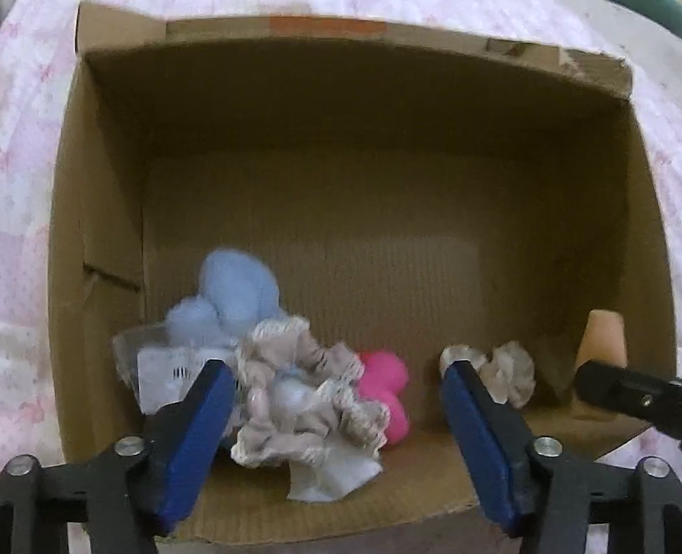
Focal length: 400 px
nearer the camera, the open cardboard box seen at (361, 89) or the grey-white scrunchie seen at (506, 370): the open cardboard box
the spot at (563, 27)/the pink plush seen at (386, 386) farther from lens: the spot at (563, 27)
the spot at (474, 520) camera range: 19cm
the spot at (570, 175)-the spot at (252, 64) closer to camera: the spot at (252, 64)
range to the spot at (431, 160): 25cm
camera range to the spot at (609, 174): 20cm
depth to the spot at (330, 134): 22cm
